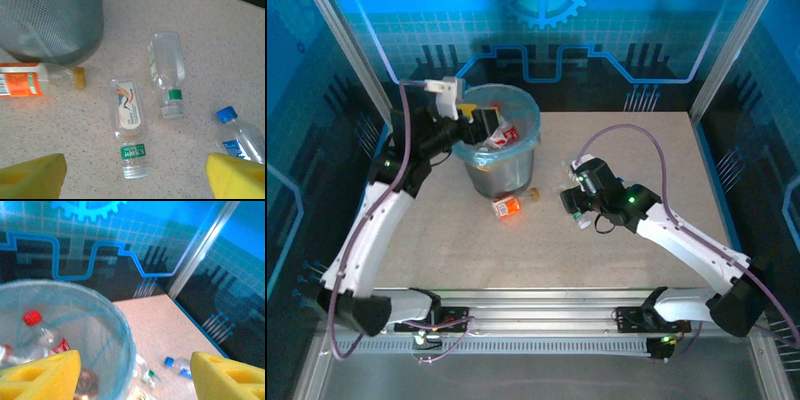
<question>Let me know the depth of the spot at (208, 37). In centimetres, please.</question>
<answer>39.0 cm</answer>
<question>The spot at (7, 68) closer than the spot at (201, 147)?</question>
<answer>Yes</answer>
<question>What is the distance between the camera and the spot at (92, 58) in centimetres?</question>
<answer>34.4 cm</answer>
<question>In this image, is the spot at (170, 90) over 10 cm away from the camera?</question>
<answer>Yes</answer>
<question>What distance separates the spot at (115, 170) from the camera in centimetres?</question>
<answer>28.0 cm</answer>
